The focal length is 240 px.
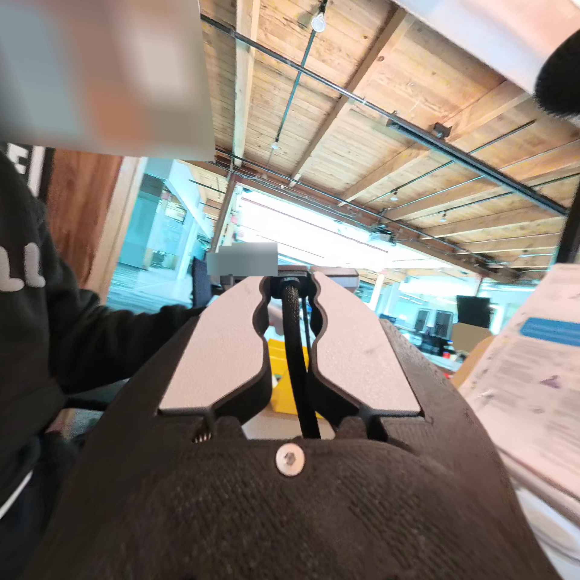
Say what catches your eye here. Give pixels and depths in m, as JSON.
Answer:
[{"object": "black switch", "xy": [288, 278], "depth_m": 0.127}]

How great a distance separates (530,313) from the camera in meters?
0.504

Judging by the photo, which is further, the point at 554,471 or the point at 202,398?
the point at 554,471

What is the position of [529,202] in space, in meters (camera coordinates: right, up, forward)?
(3.972, 1.456, 4.037)

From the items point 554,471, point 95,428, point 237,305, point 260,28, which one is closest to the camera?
point 95,428

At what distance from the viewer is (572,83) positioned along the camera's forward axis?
2.588ft

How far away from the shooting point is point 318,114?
3.440 metres

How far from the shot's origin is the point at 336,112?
3.102 metres

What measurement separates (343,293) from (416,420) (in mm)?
57

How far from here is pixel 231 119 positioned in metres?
4.095

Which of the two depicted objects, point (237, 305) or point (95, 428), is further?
point (237, 305)

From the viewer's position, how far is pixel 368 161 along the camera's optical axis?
4187 millimetres

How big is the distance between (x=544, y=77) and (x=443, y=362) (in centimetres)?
208.0

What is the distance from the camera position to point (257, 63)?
2.910 metres

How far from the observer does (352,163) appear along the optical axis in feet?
14.348

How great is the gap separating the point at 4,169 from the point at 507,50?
2.058 metres

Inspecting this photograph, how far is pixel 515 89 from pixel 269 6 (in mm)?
2379

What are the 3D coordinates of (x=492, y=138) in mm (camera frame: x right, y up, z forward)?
(2509, 1873, 3014)
